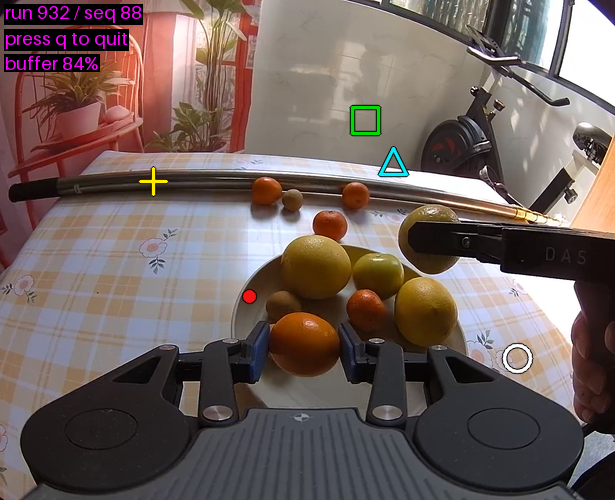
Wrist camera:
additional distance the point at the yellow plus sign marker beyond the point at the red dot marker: 0.122 m
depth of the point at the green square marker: 1.388 m
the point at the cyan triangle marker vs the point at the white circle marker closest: the point at the white circle marker
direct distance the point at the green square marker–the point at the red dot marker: 1.448 m
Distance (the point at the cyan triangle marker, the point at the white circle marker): 1.527 m
